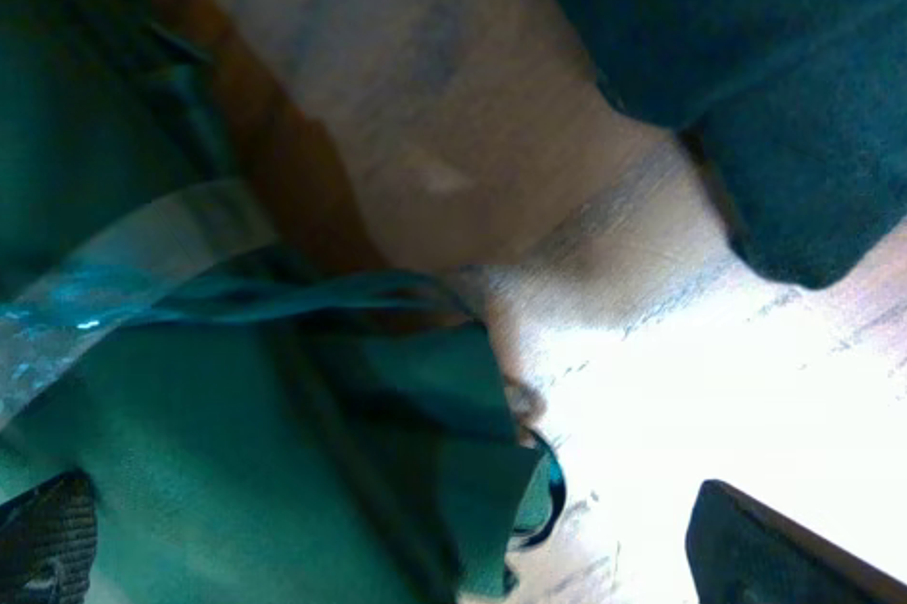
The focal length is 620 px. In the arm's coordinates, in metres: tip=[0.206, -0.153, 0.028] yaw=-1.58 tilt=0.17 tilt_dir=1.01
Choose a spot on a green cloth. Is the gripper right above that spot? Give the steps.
Green cloth: pixel (821, 62)
Where the gripper would land: (390, 528)
Error right in the image ≈ 0.056 m
Error up in the image ≈ 0.068 m
Image right, in the arm's axes = (cos(yaw), sin(yaw)) = (cos(-1.58), sin(-1.58)) = (-0.009, -1.000)
Image up, in the arm's axes = (-sin(yaw), cos(yaw)) = (1.000, -0.009)
Move = error right × image right + error up × image up = 0.056 × (-0.009, -1.000) + 0.068 × (1.000, -0.009) = (0.067, -0.057) m
Goal = tip + move = (0.206, -0.153) + (0.067, -0.057) = (0.273, -0.210) m
Distance to move = √(0.067² + (-0.057)²) = 0.088 m
Lined up (within 0.02 m)? 0.088 ≥ 0.02, so no
